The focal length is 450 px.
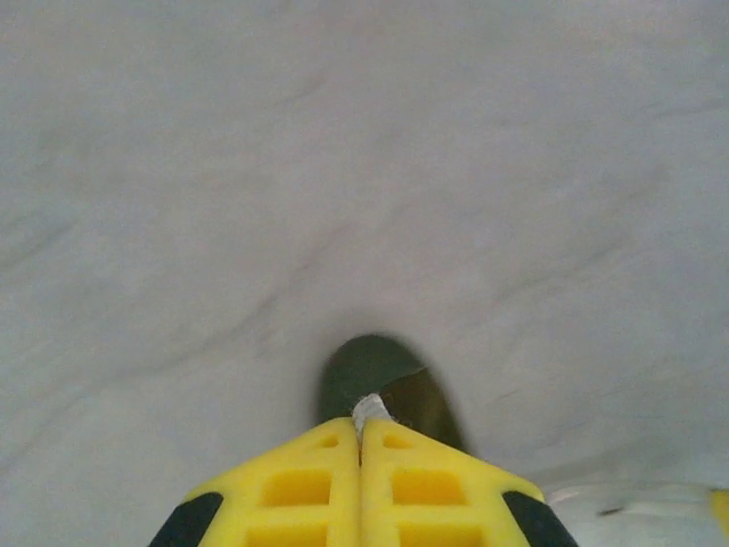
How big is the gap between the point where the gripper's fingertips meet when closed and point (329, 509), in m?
0.03

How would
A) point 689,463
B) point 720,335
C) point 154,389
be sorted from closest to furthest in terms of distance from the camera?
point 154,389
point 689,463
point 720,335

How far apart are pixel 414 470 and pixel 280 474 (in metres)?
0.02

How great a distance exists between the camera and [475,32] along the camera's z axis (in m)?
0.44

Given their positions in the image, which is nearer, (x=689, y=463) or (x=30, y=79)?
(x=30, y=79)

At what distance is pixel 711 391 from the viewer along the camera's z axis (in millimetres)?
399

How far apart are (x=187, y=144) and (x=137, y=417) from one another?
0.20 metres

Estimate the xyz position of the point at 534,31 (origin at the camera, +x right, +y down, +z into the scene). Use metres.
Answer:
(0.182, -0.251, 0.455)

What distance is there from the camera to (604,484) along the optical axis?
0.36m

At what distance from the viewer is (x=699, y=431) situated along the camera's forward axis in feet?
1.27

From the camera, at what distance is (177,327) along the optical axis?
0.32m

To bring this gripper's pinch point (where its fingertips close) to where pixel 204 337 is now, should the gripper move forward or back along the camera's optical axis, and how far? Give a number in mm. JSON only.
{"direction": "forward", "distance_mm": 224}

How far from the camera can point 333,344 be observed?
33.6cm

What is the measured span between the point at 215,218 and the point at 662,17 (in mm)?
543

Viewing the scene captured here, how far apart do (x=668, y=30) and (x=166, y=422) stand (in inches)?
25.26

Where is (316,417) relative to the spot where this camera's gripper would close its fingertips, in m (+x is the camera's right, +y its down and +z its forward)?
(-0.031, 0.067, 0.228)

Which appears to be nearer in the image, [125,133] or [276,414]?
[276,414]

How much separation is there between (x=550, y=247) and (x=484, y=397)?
148 mm

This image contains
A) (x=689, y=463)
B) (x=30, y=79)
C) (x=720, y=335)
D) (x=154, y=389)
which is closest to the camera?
(x=154, y=389)

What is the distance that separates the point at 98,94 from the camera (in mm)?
341

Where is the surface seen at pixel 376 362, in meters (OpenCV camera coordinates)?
(0.013, 0.064, 0.328)

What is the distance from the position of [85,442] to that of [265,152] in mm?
243

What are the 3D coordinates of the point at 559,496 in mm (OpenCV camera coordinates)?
(158, 173, 346)

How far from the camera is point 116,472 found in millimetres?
286

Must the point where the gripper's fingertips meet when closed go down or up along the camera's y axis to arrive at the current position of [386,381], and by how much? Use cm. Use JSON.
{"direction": "down", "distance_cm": 4.1}

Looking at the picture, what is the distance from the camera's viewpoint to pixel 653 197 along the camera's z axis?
43.8 cm
